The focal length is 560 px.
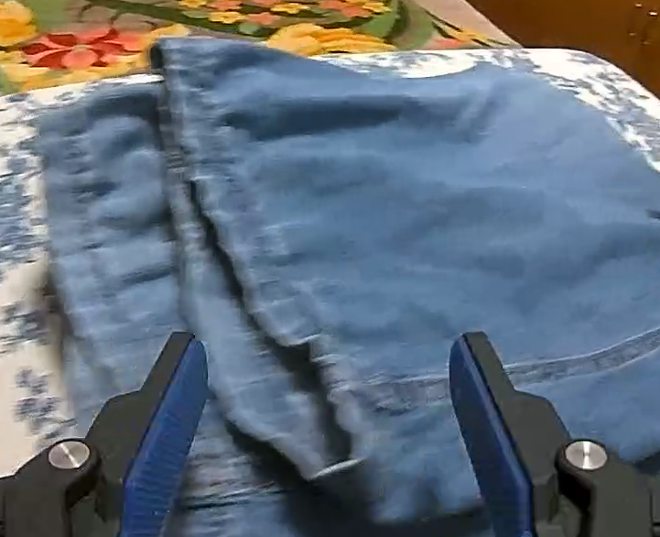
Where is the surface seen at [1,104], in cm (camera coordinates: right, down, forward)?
(-23.1, -10.9, 33.8)

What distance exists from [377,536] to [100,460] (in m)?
0.102

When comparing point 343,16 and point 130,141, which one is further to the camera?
point 343,16

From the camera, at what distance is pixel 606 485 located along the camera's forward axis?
7.1 centimetres

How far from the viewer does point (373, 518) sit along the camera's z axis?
15.2 cm

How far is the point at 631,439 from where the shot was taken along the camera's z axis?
17.6cm

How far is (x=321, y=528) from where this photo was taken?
15.1 cm

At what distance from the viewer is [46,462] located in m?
0.073

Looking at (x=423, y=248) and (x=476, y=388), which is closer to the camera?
(x=476, y=388)

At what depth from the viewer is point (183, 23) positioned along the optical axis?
1.122m

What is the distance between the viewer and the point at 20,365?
0.214 metres

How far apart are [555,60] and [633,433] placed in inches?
16.06

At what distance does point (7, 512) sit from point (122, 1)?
1.381m

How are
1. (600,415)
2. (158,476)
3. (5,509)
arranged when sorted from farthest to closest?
1. (600,415)
2. (158,476)
3. (5,509)

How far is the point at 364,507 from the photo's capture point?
5.94 inches

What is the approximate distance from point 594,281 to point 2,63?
1.130m

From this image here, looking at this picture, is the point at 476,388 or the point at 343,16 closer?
the point at 476,388

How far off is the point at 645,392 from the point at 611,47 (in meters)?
1.648

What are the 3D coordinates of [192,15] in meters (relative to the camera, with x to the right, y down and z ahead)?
(-0.311, -0.563, 1.160)

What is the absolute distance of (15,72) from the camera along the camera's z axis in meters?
0.925

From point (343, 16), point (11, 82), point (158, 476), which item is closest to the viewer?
point (158, 476)

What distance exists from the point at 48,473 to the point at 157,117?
196 millimetres

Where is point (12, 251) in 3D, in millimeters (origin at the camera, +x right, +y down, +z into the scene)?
(-160, -5, 255)
